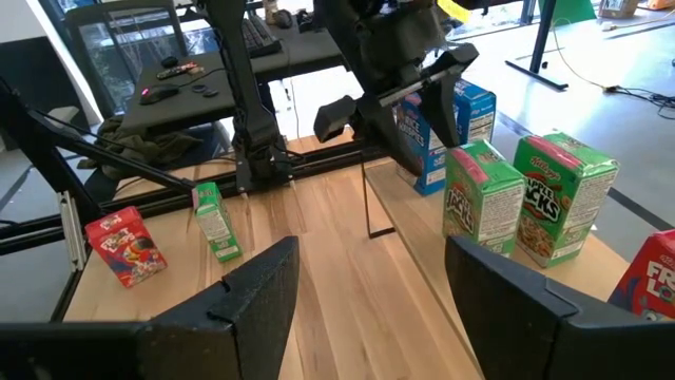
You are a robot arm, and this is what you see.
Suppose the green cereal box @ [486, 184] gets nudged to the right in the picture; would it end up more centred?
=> no
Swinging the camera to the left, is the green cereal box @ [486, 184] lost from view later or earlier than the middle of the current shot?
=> earlier
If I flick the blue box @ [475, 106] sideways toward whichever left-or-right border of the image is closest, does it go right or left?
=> right
